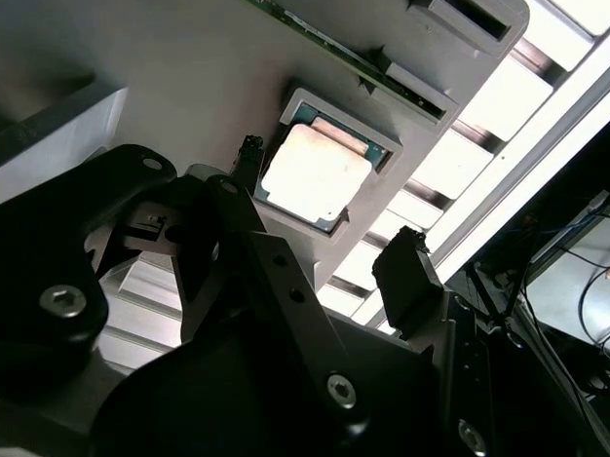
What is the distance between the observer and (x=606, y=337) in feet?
4.474

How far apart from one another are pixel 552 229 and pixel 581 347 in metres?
0.764

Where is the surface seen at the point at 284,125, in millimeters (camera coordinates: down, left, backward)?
(-48, 10, -180)

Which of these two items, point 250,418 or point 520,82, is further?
point 520,82

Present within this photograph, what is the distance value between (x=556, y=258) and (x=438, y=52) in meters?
1.212

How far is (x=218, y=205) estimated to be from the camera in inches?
3.96

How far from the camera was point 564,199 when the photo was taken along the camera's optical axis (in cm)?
103.5

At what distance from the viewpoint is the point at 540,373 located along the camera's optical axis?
0.097 m

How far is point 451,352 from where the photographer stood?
88 millimetres

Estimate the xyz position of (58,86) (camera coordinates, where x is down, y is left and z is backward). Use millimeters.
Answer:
(-66, 114, -175)

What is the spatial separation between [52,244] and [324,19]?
14.0 centimetres

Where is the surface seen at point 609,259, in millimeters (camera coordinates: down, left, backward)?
(93, -910, -1152)

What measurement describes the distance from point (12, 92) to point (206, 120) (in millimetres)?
90

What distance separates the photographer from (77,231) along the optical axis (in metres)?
0.073

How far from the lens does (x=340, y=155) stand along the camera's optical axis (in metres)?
0.178

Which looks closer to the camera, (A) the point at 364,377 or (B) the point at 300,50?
(A) the point at 364,377

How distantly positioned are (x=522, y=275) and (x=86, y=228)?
3.706ft

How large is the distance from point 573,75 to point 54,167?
22.8 cm

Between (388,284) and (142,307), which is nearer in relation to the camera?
(388,284)

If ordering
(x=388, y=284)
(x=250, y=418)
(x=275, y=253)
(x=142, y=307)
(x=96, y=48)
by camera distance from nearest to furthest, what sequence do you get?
(x=250, y=418), (x=275, y=253), (x=388, y=284), (x=96, y=48), (x=142, y=307)

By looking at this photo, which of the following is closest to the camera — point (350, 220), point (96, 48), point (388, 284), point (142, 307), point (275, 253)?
point (275, 253)

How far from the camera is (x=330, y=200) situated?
192mm

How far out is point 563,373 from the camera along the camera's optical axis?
1031 millimetres
